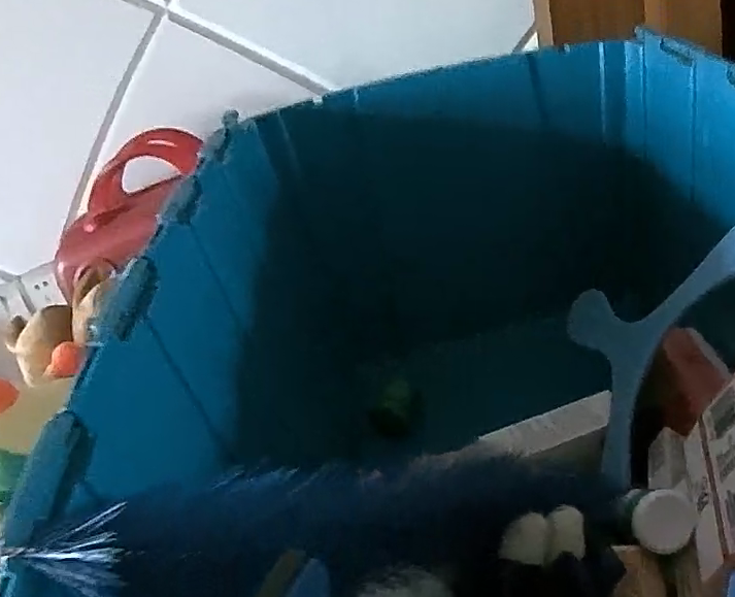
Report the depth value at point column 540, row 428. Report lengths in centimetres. 44.4 cm.
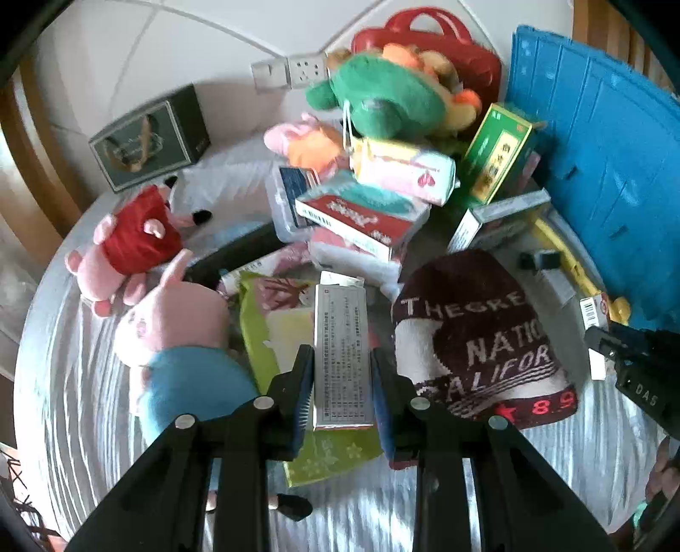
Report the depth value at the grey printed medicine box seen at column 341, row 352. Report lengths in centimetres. 11.5 cm.
